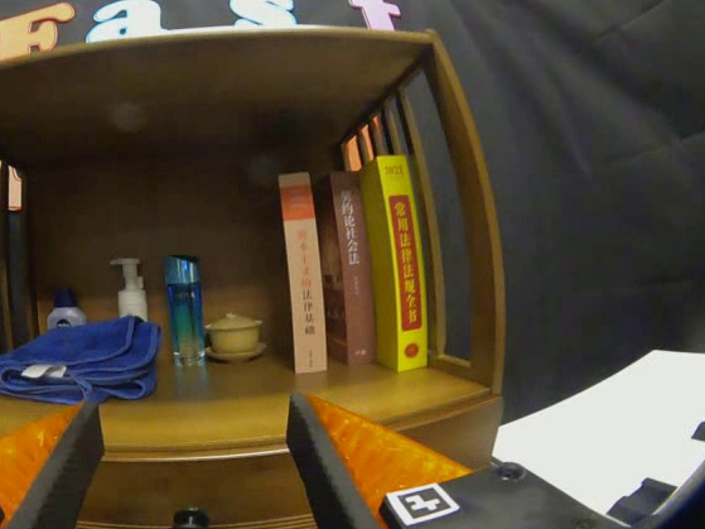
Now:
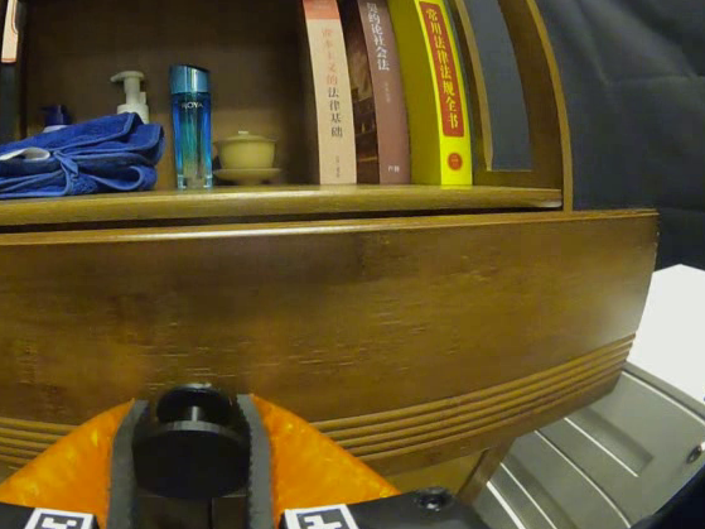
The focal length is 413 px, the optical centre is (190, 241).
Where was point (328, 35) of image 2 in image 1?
[303, 237]
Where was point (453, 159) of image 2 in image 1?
[410, 349]
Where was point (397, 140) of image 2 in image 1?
[364, 328]
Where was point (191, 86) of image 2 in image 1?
[182, 277]
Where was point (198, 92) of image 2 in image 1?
[189, 283]
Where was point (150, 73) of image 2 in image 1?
[146, 259]
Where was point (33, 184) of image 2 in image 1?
[55, 392]
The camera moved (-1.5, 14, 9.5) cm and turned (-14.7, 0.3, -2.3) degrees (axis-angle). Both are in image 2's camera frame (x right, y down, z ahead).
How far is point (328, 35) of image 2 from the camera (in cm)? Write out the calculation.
In image 1: (303, 237)
Lens distortion: too large to triangulate
Depth by eye ≈ 39.9 cm
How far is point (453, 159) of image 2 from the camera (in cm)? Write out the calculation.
In image 1: (410, 349)
Lens distortion: too large to triangulate
Depth by eye ≈ 35.2 cm
